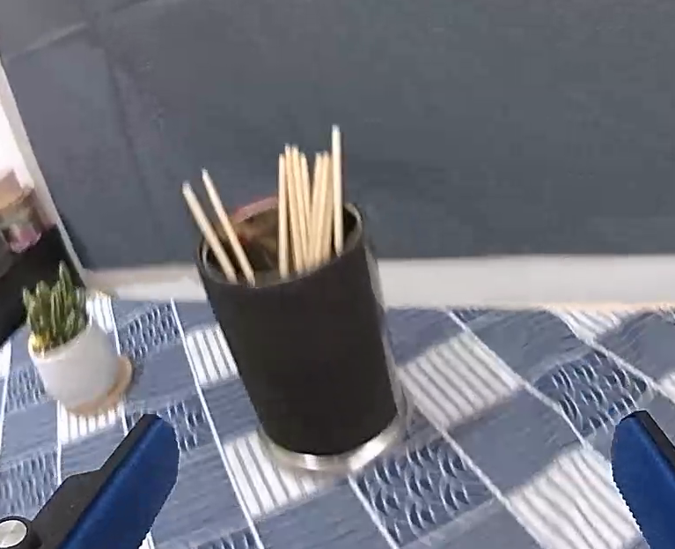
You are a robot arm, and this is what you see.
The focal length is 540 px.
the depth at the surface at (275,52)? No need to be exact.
Looks like 46cm.
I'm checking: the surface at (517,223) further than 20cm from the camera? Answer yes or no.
yes
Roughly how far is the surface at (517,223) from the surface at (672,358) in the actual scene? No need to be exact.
19cm
